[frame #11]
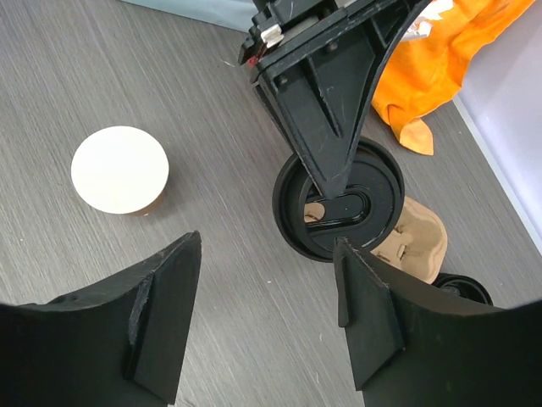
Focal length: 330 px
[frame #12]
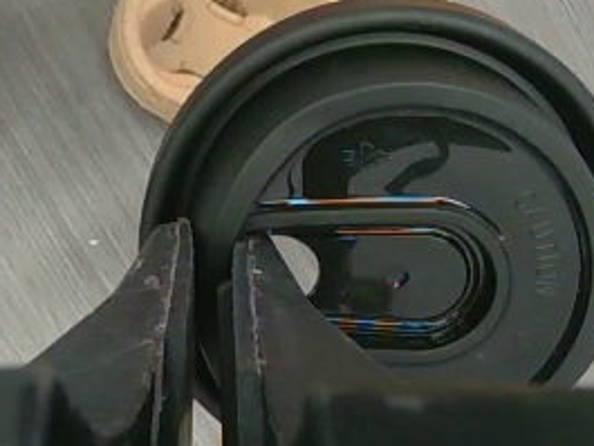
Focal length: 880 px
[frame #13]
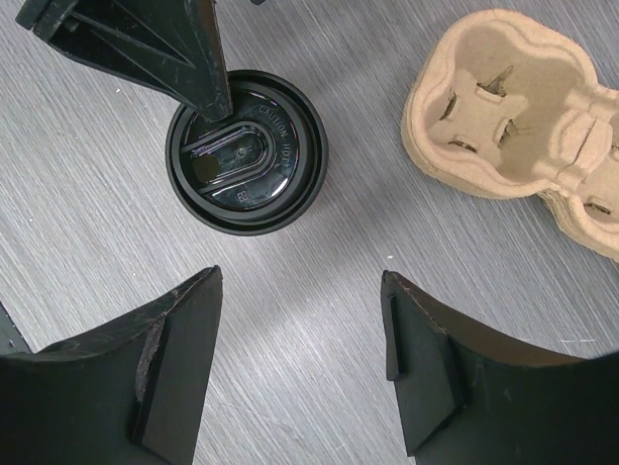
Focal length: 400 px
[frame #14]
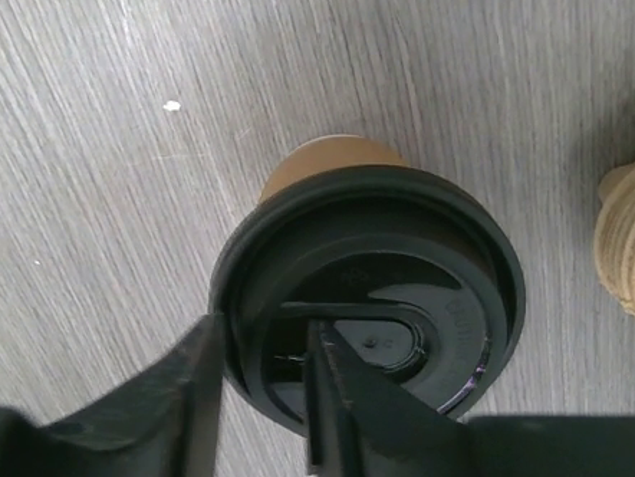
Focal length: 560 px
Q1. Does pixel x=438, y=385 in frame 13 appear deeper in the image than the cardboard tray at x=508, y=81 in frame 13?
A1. no

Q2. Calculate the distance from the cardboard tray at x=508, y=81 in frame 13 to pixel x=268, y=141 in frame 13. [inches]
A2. 7.1 inches

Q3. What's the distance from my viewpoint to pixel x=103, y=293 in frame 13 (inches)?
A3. 12.5 inches

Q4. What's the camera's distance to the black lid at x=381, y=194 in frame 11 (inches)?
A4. 8.2 inches

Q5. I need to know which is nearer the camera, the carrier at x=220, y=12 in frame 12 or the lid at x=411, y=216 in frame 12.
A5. the lid

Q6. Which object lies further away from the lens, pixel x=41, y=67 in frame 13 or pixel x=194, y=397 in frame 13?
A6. pixel x=41, y=67 in frame 13

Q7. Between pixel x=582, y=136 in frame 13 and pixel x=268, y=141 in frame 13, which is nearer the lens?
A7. pixel x=268, y=141 in frame 13

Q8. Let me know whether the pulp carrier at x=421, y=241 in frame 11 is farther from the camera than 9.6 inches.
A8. yes

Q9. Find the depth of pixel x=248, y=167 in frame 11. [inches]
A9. 17.5 inches

